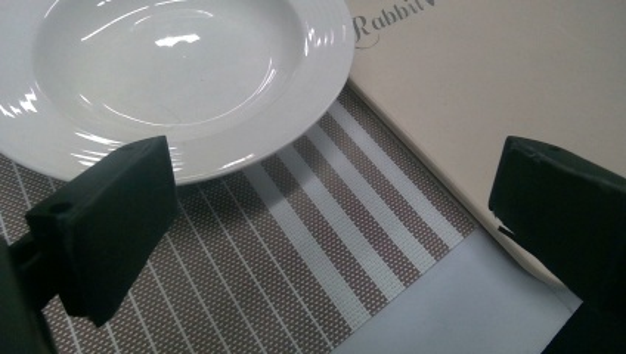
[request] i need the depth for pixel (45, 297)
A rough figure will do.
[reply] 6 centimetres, roughly.
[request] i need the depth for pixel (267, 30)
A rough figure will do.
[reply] 22 centimetres, roughly.
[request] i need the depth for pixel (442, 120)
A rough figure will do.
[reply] 21 centimetres, roughly.
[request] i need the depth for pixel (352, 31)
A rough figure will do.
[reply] 19 centimetres, roughly.
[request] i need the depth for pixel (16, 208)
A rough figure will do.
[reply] 16 centimetres, roughly.
